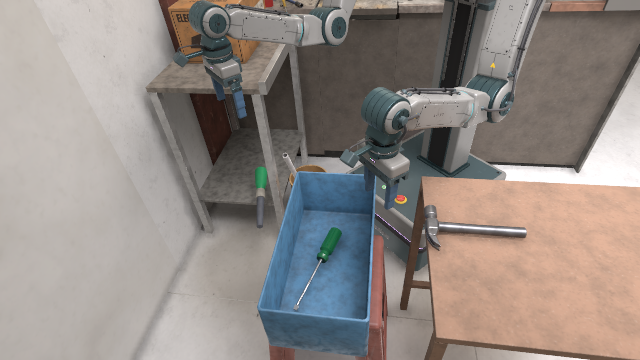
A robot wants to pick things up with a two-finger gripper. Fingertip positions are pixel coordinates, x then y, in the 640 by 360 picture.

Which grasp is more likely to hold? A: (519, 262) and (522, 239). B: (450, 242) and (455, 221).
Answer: B

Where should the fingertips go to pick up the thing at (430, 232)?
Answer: [[455, 242], [459, 221]]

